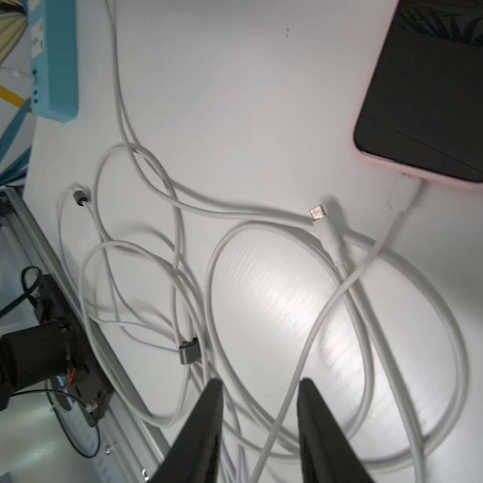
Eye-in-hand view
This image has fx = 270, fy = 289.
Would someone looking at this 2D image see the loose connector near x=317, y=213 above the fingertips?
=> Yes.
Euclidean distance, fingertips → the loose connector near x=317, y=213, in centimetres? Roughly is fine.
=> I'd put it at 10 centimetres.
